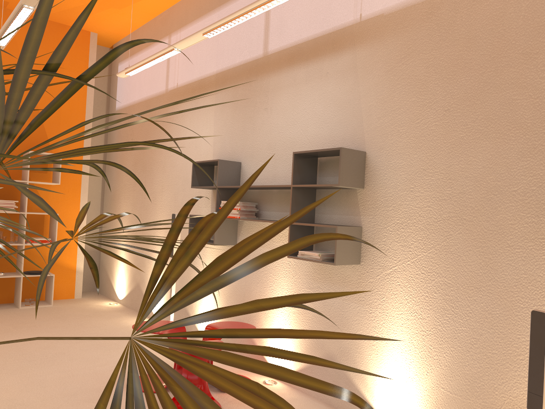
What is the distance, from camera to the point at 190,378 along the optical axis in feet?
11.3

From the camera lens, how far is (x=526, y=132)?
2476 millimetres

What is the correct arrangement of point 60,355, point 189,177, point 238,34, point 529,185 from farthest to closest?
point 189,177, point 238,34, point 60,355, point 529,185

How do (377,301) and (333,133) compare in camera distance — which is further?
(333,133)

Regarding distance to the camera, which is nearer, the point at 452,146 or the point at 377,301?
the point at 452,146

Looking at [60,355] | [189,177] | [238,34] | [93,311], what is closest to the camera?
[60,355]

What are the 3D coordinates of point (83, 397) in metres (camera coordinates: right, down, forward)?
(-1.34, 1.37, 3.36)

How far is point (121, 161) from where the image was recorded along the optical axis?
269 inches

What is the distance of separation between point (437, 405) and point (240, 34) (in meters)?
3.61

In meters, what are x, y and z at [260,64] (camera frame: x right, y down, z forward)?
(-0.11, -1.28, 4.33)

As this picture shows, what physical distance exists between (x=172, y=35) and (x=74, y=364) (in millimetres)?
3870

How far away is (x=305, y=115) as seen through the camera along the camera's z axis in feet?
12.5

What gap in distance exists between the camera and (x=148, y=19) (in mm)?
6278

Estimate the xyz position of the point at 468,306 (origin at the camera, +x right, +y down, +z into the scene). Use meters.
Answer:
(1.11, 0.58, 2.67)

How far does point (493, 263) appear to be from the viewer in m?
2.57

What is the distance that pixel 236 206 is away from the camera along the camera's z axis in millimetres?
4082

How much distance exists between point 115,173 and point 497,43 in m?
5.64

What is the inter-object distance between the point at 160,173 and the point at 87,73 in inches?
194

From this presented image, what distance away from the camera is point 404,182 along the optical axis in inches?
120

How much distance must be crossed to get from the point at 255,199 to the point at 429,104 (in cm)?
185

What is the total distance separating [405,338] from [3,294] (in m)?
5.43

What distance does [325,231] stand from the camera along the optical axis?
3.57 metres
